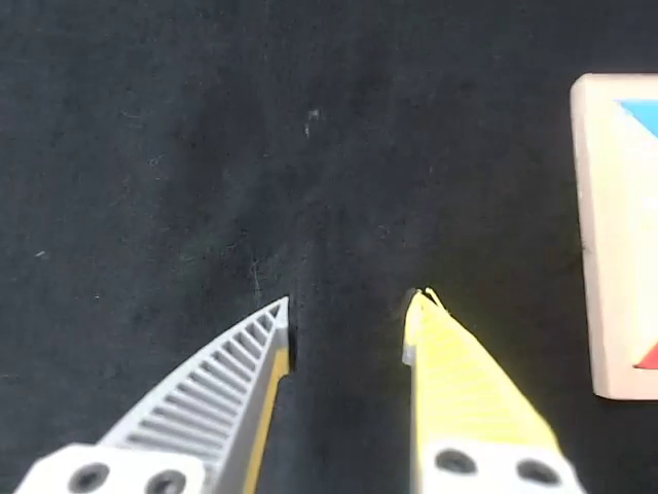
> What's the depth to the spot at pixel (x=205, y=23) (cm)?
Roughly 17.7 cm from the viewpoint.
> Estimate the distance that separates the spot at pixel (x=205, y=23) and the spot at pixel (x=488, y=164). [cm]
roughly 11.8 cm
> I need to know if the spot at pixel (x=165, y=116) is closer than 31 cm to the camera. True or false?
true
